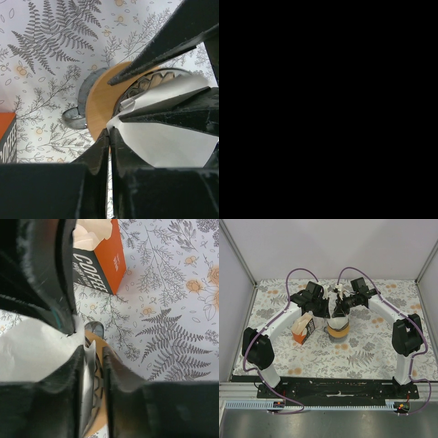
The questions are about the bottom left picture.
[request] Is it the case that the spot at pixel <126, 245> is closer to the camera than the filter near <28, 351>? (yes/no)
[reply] No
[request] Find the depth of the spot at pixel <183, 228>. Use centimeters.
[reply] 31.6
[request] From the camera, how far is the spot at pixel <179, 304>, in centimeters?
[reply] 29.4
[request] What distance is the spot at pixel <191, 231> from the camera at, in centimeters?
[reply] 31.2
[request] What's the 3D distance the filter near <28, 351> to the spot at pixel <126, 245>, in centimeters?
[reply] 26.8
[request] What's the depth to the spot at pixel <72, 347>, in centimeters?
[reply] 15.5
